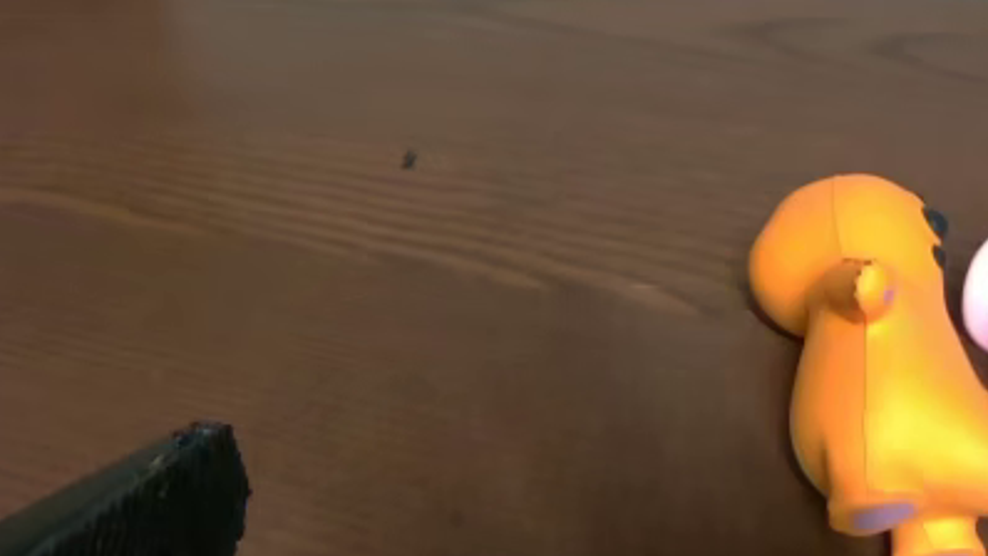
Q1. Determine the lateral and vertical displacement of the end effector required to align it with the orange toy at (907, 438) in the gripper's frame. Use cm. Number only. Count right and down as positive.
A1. [8.2, 8.9]

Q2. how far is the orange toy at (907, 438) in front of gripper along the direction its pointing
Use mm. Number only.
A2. 98

